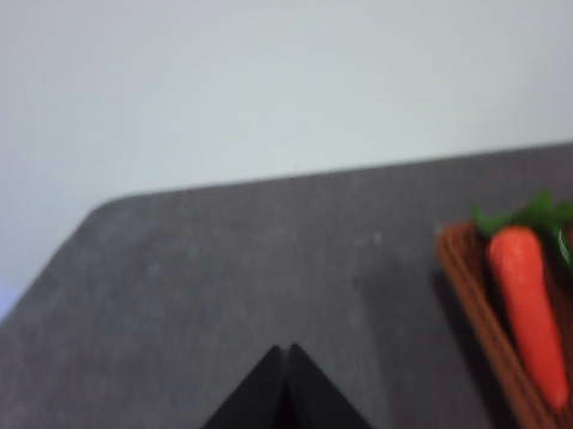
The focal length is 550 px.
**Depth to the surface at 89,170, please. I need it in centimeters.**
about 75.4cm

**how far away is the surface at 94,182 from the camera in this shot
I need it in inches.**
about 30.0in

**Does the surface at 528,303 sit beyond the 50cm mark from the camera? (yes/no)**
no

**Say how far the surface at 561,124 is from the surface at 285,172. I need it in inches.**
about 14.4in

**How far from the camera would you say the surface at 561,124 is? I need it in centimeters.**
about 71.9cm

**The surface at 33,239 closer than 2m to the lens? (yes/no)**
yes

